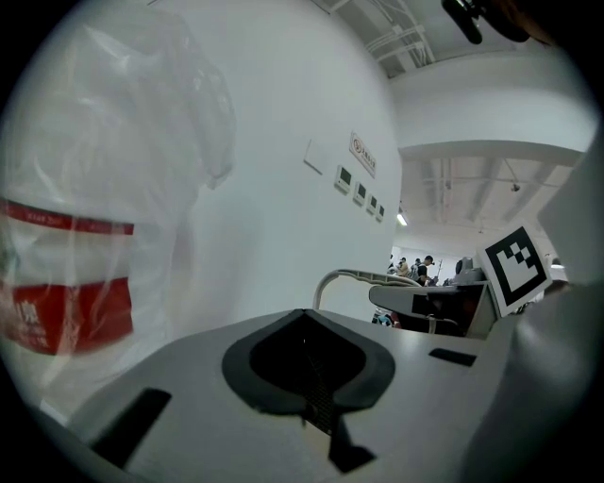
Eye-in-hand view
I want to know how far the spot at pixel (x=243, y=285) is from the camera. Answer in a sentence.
In camera coordinates, the spot at pixel (x=243, y=285) has a depth of 32.8 cm.
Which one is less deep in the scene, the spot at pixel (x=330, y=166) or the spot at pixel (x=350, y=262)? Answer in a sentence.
Looking at the spot at pixel (x=330, y=166) and the spot at pixel (x=350, y=262), the camera sits closer to the spot at pixel (x=330, y=166).
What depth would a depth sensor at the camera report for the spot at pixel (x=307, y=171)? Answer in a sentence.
In camera coordinates, the spot at pixel (x=307, y=171) has a depth of 40.9 cm.
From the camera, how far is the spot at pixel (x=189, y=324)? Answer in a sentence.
The distance between the lens and the spot at pixel (x=189, y=324) is 24.6 cm.
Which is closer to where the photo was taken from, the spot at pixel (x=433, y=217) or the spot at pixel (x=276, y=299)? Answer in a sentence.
In this photo, of the spot at pixel (x=433, y=217) and the spot at pixel (x=276, y=299), the one closer to the camera is the spot at pixel (x=276, y=299).
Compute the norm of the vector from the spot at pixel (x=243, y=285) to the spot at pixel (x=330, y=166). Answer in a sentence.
Between the spot at pixel (x=243, y=285) and the spot at pixel (x=330, y=166), the distance is 47.2 cm.
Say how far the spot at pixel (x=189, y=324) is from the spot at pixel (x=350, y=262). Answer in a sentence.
In the real scene, the spot at pixel (x=189, y=324) and the spot at pixel (x=350, y=262) are separated by 61.7 cm, point to point.
